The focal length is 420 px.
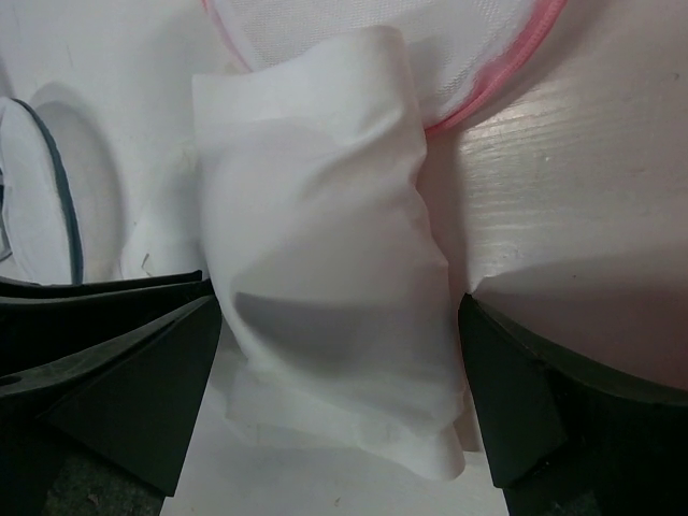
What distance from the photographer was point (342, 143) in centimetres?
14.1

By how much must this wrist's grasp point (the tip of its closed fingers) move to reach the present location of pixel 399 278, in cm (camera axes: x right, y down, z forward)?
(2.1, -1.1, -0.6)

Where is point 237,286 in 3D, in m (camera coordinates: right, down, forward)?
(-0.044, 0.012, 0.161)

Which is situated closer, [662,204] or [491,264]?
[662,204]

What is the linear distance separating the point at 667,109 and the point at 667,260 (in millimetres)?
40

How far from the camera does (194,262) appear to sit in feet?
0.80

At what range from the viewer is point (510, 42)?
111 mm

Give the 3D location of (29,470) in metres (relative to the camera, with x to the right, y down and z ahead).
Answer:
(-0.050, 0.033, 0.065)

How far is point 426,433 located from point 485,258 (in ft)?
0.23

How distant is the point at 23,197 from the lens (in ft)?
1.09

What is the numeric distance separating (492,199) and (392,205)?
0.107 feet

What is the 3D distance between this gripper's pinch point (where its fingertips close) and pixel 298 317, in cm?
1.6

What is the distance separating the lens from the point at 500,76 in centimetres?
11.5

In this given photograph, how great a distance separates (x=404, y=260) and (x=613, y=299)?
0.06 m

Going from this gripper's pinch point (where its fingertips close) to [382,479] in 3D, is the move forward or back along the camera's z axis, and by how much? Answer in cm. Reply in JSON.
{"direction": "forward", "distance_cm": 4.4}

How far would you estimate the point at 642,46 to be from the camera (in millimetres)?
107

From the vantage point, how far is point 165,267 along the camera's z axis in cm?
26.4

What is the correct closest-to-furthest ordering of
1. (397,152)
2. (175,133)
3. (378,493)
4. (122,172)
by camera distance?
1. (397,152)
2. (378,493)
3. (175,133)
4. (122,172)

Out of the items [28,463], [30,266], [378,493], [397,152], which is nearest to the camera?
[28,463]

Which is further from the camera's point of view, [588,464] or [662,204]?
[662,204]

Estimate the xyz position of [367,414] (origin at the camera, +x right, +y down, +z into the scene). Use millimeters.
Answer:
(6, 62, 166)

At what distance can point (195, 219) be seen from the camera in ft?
0.77

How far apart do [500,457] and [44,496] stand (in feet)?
0.32

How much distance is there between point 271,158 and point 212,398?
6.89 inches

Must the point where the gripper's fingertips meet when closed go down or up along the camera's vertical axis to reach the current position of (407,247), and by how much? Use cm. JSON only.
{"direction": "up", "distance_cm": 2.1}

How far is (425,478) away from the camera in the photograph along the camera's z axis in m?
0.18
